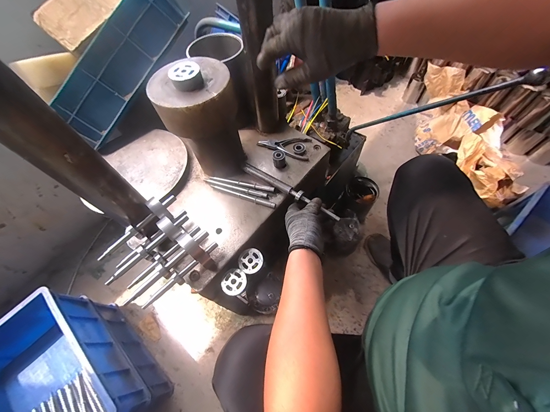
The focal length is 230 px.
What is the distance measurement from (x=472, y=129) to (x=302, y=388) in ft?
3.589

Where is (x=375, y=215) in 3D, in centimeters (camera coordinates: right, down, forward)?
(41.8, 3.8, 97.4)

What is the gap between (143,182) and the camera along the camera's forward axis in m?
0.556

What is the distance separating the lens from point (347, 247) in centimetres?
87.7

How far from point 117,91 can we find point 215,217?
0.400 m

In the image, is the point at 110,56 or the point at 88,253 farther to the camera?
the point at 88,253

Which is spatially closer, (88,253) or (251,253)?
(251,253)

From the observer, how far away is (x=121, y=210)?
409 mm

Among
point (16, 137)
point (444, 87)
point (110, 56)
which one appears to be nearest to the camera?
point (16, 137)

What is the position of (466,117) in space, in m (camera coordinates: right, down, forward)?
(0.764, -0.354, 0.933)

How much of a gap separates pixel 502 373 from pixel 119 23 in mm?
851

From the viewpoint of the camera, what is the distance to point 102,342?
0.645 meters

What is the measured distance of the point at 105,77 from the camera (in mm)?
552

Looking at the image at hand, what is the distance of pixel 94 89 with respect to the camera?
21.61 inches

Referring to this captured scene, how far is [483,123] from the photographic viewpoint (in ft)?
2.873

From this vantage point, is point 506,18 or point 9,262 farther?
point 9,262

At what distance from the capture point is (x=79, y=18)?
1.683 feet

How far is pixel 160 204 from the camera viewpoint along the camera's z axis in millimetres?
432

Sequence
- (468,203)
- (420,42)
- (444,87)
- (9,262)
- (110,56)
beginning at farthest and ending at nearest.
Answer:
1. (444,87)
2. (9,262)
3. (110,56)
4. (468,203)
5. (420,42)

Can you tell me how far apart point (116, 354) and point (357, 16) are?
929 mm

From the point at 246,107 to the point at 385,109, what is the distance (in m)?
1.037

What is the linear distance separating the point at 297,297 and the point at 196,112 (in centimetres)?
33.7

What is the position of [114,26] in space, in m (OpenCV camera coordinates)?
(-0.364, -0.406, 0.528)
